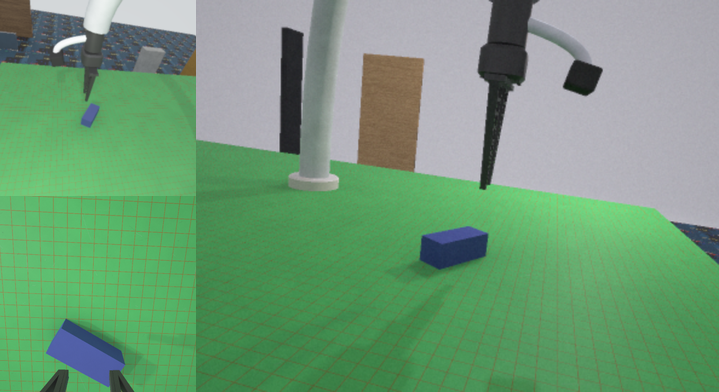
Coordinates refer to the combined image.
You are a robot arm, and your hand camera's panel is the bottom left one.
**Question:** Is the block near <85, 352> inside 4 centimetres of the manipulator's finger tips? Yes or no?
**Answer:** No

